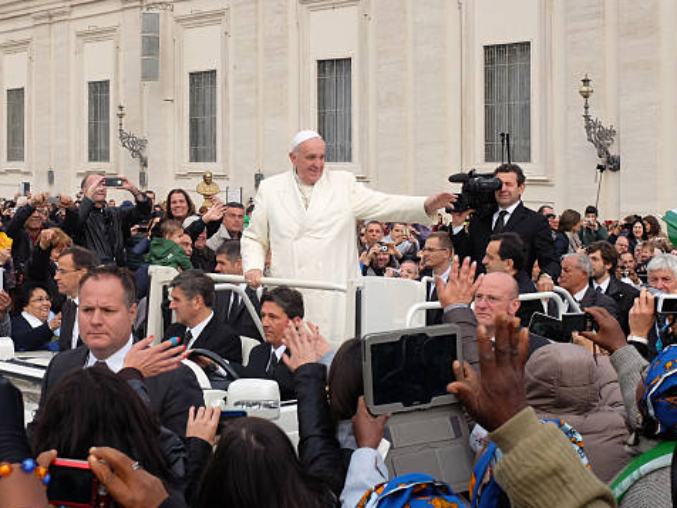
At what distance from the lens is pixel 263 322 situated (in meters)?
6.58

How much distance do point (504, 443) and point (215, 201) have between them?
367 inches

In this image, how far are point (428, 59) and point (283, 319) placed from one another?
19573 mm

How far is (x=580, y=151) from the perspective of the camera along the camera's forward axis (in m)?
22.8

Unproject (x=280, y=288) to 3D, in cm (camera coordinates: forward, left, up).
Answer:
(674, 35, -21)

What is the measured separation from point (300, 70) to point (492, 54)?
573 centimetres

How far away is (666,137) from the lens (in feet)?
71.9

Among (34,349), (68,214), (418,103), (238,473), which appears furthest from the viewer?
(418,103)

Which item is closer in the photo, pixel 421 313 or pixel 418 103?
pixel 421 313

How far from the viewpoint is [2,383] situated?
88.0 inches

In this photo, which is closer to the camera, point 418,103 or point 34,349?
point 34,349

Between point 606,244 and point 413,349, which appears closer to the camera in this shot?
point 413,349

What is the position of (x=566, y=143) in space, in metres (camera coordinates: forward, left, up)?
(23.12, -4.86, 2.36)

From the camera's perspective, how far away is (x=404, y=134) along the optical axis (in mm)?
25840

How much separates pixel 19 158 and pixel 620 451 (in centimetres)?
3605

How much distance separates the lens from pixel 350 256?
8.02 m

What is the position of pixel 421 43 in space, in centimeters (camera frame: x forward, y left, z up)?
(2546, -194, 492)

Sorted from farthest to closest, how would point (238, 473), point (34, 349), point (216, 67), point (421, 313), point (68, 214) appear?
1. point (216, 67)
2. point (68, 214)
3. point (34, 349)
4. point (421, 313)
5. point (238, 473)

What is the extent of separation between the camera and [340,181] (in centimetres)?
795

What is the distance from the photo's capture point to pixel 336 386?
11.5 ft

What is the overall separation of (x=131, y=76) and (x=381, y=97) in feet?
32.0

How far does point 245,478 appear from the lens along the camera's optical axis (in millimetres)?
2822

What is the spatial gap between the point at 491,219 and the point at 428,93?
1727 cm
